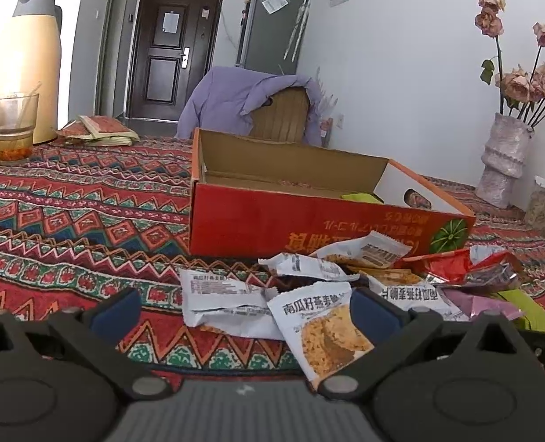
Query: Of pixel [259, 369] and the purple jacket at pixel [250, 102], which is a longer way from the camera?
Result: The purple jacket at pixel [250, 102] is farther.
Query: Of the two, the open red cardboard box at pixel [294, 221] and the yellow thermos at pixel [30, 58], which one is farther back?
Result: That's the yellow thermos.
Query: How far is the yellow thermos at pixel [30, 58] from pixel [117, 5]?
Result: Approximately 3718 mm.
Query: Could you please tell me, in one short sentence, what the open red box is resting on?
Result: The open red box is resting on a table covered with a patterned cloth.
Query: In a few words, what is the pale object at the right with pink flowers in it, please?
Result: A flower vase.
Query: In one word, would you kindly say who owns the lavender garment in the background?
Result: Unknown
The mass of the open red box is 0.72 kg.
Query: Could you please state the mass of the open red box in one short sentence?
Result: The mass of the open red box is 0.72 kg.
